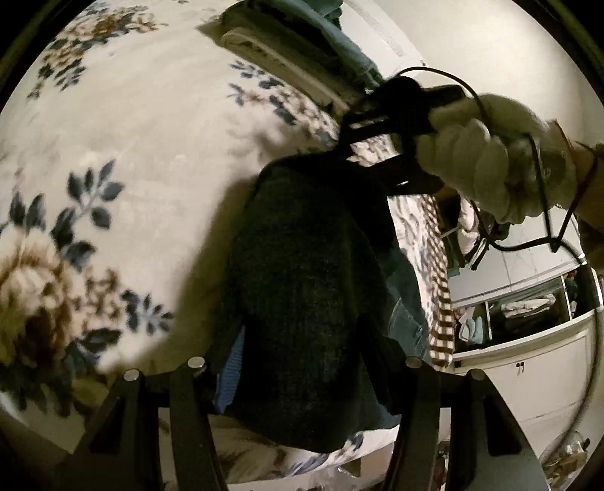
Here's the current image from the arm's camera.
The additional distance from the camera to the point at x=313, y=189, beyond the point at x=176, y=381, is 0.09 m.
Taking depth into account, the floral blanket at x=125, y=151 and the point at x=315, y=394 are 0.20 m apart.
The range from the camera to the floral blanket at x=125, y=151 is 0.12 m.
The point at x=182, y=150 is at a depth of 0.15 m.
